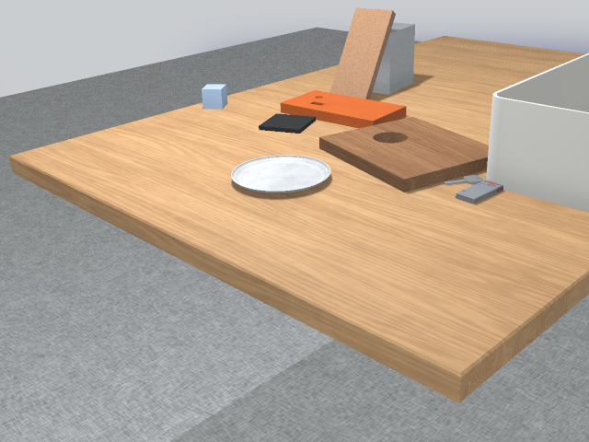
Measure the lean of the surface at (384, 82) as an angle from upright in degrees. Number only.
0

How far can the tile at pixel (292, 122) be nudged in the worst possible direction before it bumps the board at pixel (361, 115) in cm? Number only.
0.5

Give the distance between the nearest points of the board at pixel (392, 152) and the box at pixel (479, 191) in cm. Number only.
3.8

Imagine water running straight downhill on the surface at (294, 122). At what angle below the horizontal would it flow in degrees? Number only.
0

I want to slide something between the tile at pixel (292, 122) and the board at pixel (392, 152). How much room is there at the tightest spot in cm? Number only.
7.9

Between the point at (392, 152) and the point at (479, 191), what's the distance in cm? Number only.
15.2

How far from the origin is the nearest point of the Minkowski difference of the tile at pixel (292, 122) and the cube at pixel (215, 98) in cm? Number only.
11.5

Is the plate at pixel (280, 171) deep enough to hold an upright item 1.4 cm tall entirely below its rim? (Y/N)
N.

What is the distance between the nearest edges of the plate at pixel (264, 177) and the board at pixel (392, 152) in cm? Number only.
3.9

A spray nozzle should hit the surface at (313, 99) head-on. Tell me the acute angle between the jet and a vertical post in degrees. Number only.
3

